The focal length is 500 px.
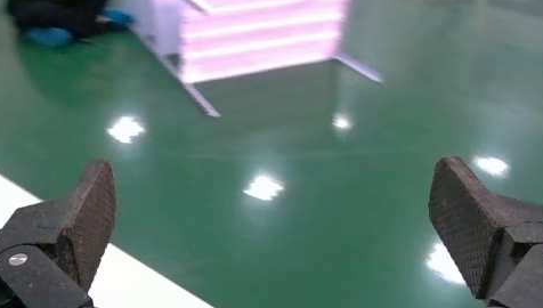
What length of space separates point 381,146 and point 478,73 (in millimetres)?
940

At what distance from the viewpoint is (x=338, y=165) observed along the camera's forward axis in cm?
191.9

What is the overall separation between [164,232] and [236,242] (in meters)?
0.237

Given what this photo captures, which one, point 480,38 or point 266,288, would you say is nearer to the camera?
point 266,288

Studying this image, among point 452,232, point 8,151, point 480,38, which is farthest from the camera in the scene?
point 480,38

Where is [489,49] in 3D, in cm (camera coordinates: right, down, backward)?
(123.1, -59.2, -286.9)

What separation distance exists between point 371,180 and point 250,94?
0.765 m

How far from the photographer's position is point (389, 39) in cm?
292.0

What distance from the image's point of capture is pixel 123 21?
2820 millimetres

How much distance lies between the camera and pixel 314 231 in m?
1.628

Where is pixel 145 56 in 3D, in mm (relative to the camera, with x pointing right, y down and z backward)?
(-674, -520, -2614)

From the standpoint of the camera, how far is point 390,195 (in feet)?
5.873

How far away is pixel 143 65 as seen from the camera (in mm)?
2532

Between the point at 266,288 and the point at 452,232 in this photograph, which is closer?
the point at 452,232

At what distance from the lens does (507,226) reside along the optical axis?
113 mm

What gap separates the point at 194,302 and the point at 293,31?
6.674ft

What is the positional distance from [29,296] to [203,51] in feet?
7.516

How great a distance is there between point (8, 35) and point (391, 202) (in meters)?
2.378

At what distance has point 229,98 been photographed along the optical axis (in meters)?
2.281

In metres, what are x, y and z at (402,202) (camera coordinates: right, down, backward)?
(0.452, 0.168, -1.761)

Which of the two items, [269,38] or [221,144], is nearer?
[221,144]

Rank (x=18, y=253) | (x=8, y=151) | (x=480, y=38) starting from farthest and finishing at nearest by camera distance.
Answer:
(x=480, y=38) > (x=8, y=151) > (x=18, y=253)

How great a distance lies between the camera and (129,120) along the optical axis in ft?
6.950
